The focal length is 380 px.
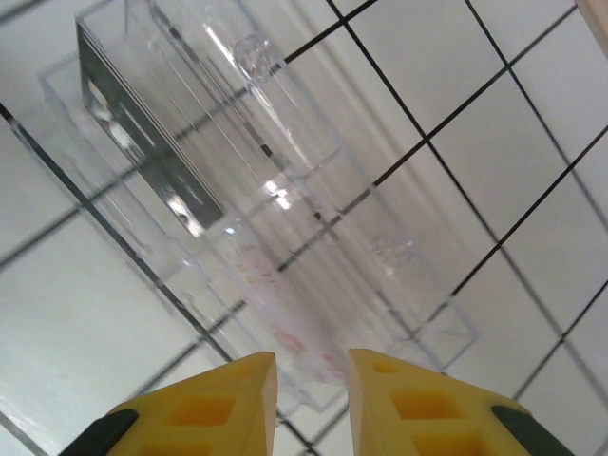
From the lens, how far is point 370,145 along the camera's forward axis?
0.257 m

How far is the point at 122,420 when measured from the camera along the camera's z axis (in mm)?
61

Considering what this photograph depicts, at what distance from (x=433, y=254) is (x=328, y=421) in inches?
5.31

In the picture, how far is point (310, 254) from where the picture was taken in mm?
241

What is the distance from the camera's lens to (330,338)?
24.3 cm

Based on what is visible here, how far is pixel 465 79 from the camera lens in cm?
28.2

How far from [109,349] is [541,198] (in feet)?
1.075

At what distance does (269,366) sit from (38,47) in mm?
221

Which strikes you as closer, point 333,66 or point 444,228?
point 333,66

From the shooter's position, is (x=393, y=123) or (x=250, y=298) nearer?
(x=250, y=298)

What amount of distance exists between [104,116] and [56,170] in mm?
39

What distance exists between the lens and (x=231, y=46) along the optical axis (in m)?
0.230

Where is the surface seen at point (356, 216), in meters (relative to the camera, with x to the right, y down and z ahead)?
(0.036, -0.011, 0.252)

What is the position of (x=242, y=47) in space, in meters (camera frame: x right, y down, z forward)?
(-0.038, -0.115, 0.233)

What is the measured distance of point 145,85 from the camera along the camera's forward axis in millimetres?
215

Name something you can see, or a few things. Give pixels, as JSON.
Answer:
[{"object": "pale card", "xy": [285, 328]}, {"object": "clear ridged tray", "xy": [399, 275]}, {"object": "dark card", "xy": [142, 157]}]

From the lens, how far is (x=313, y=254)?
0.795 ft

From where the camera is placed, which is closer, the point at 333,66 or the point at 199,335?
the point at 199,335
